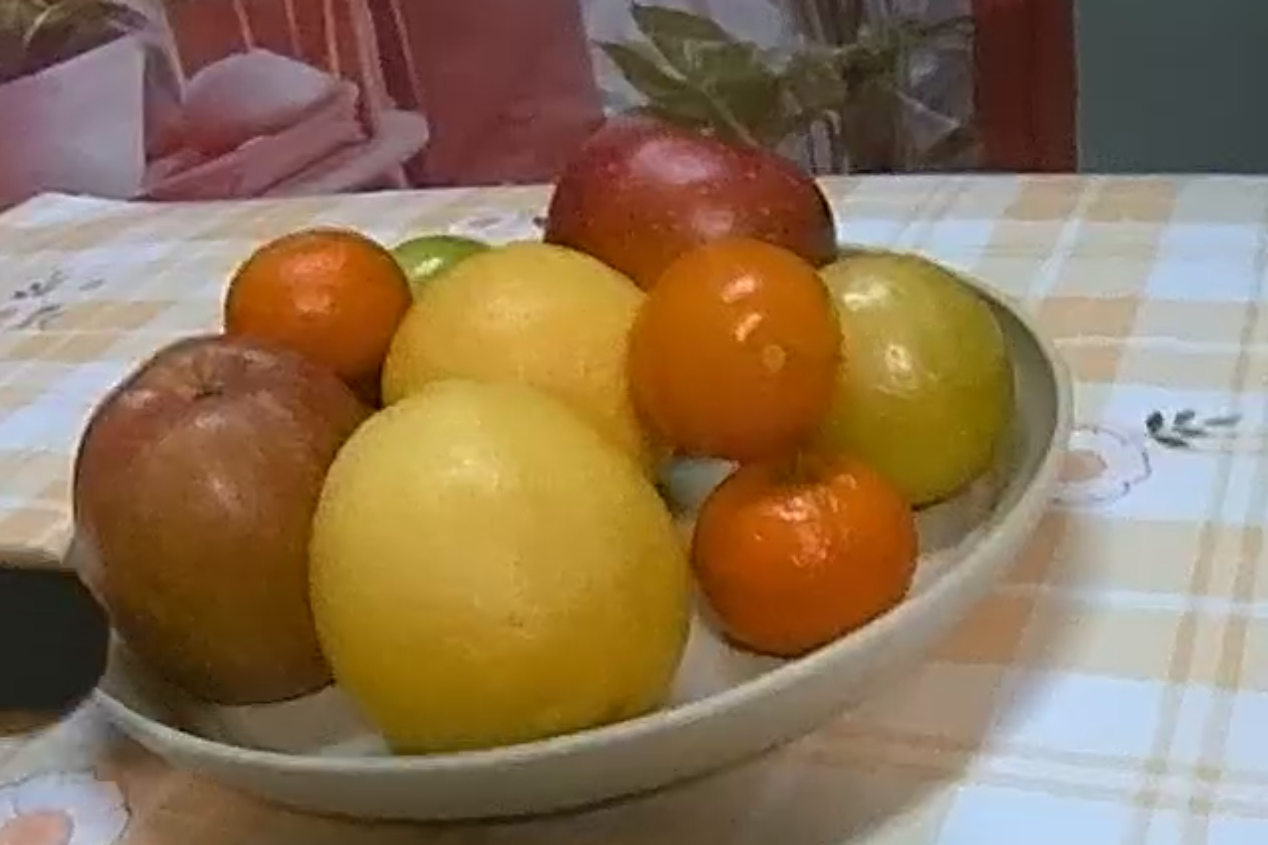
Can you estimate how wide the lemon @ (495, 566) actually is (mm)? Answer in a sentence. I'd put it at 54mm.
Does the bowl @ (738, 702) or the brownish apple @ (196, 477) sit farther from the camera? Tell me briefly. The brownish apple, I'd say.
